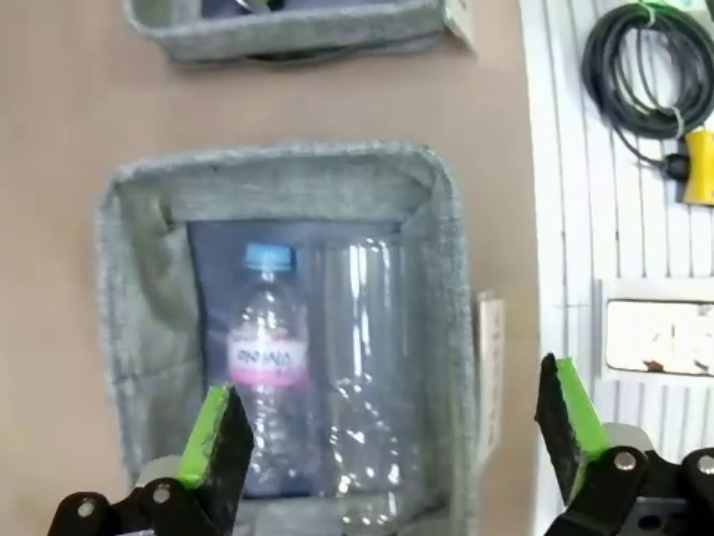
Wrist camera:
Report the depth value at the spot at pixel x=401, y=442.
Approx. 34.3cm.

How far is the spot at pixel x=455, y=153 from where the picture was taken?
Approx. 39.0cm.

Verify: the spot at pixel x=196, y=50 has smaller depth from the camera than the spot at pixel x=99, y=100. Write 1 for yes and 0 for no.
1

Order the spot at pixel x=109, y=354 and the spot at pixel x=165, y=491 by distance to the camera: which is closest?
The spot at pixel x=165, y=491.

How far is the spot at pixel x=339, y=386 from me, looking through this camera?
Approx. 34.1cm.

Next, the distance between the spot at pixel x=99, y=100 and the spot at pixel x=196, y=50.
Approx. 12.7cm.

